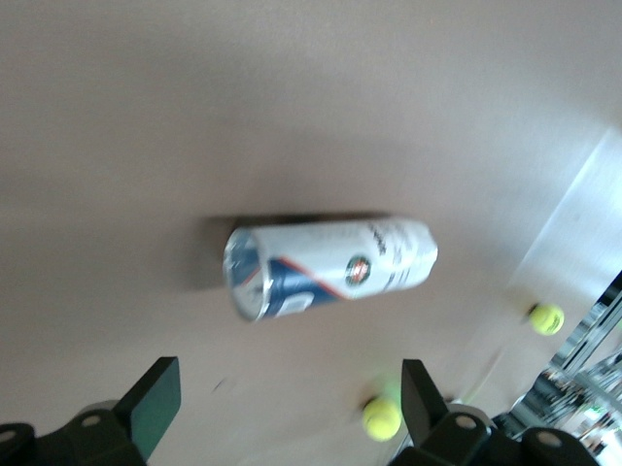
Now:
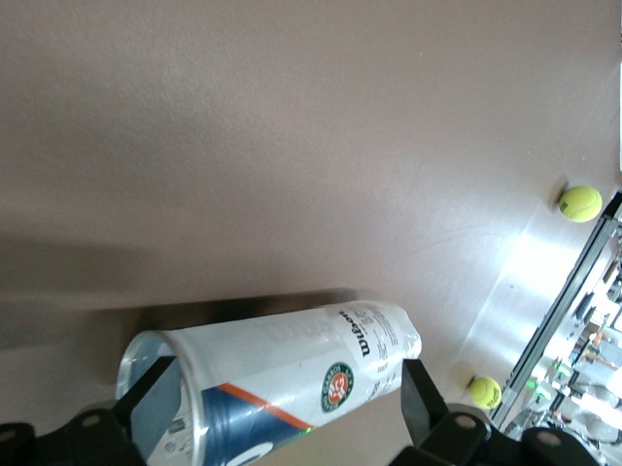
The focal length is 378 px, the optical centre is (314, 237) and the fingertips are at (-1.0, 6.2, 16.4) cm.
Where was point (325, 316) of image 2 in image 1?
[355, 225]
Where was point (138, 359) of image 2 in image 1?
[235, 247]
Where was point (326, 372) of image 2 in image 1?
[349, 260]
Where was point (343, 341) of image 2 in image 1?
[365, 242]
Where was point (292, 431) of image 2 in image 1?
[326, 291]
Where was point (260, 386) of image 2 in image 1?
[303, 262]
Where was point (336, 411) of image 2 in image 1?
[358, 287]
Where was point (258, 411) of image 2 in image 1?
[302, 275]
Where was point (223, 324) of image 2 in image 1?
[284, 225]
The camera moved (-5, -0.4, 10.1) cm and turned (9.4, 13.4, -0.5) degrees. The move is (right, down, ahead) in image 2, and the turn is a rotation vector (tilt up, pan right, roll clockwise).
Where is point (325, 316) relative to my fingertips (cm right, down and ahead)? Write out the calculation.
In image 1: (355, 225)
Lens distortion: small
Corrected for the turn = (355, 225) rotated by (-9.4, -13.4, 0.5) degrees = (266, 288)
Disparity in x = 266 - 325 = -59 px
Pixels from centre = 266 - 314 = -48 px
Depth = (focal length × move right - pixels from centre × move ahead) / disparity = (378 × (-5) - (-48) × 10.1) / (-59) = (-1890 - (-484.8)) / (-59) = -1405.2 / (-59) = 23.8 cm
Right of the camera = (x - centre x) × depth / focal length = (325 - 314) × 23.8 / 378 = 0.7 cm
Down from the camera = (y - centre y) × depth / focal length = (316 - 237) × 23.8 / 378 = 5.0 cm
From the fingertips = (right, down, depth) - fingertips = (0.7, 5.0, 23.8) - (-1.0, 6.2, 16.4) = (1.7, -1.2, 7.4) cm
If I closed now, would that point be between the fingertips? no
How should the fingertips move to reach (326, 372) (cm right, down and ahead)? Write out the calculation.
In image 1: (349, 260)
Lens distortion: small
Corrected for the turn = (349, 260) rotated by (-9.4, -13.4, 0.5) degrees = (259, 324)
Disparity in x = 259 - 326 = -67 px
Pixels from centre = 259 - 314 = -55 px
Depth = (focal length × move right - pixels from centre × move ahead) / disparity = (378 × (-5) - (-55) × 10.1) / (-67) = (-1890 - (-555.5)) / (-67) = -1334.5 / (-67) = 19.9 cm
Right of the camera = (x - centre x) × depth / focal length = (326 - 314) × 19.9 / 378 = 0.6 cm
Down from the camera = (y - centre y) × depth / focal length = (372 - 237) × 19.9 / 378 = 7.1 cm
From the fingertips = (right, down, depth) - fingertips = (0.6, 7.1, 19.9) - (-1.0, 6.2, 16.4) = (1.6, 0.9, 3.5) cm
If I closed now, would that point be between the fingertips? no
